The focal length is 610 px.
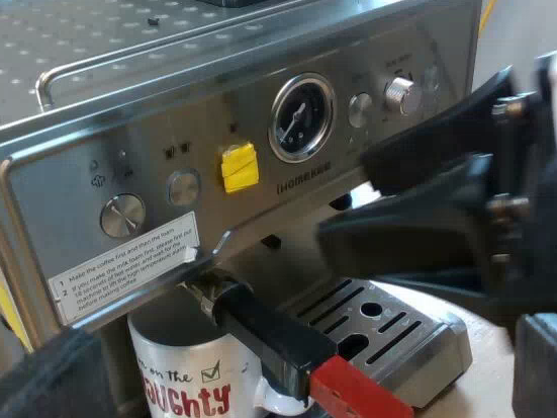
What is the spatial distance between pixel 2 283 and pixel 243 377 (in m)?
0.191

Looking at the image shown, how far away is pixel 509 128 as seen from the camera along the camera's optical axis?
0.221 m

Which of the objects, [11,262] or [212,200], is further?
[212,200]

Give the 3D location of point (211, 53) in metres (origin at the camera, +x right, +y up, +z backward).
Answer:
(-0.030, 0.069, -0.277)

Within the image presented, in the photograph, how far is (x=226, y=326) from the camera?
0.325 metres

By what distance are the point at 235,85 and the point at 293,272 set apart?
10.41 inches

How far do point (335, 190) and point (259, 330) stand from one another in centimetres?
10.1

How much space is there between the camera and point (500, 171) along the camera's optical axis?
0.703 ft

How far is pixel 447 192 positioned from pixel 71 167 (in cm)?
14.0

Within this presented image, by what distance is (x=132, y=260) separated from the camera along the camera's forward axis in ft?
0.910

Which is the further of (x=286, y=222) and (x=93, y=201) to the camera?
(x=286, y=222)

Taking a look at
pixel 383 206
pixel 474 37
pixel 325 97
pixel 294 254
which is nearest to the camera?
pixel 383 206

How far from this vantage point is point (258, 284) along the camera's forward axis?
1.631 feet

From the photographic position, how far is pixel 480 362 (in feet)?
1.756

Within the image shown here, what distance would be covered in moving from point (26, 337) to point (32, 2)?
0.699ft

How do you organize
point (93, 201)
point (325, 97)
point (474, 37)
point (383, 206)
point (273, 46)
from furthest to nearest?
point (474, 37)
point (325, 97)
point (273, 46)
point (93, 201)
point (383, 206)

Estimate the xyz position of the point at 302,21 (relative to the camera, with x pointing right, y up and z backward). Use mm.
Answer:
(12, 94, -312)

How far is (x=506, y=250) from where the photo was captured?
18.8 cm

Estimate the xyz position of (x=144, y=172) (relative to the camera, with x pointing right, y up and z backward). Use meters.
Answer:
(-0.057, 0.015, -0.263)

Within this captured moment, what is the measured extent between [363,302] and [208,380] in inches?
7.59

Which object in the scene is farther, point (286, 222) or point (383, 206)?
point (286, 222)

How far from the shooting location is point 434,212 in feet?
0.663

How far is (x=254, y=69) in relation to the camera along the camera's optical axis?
0.938 feet
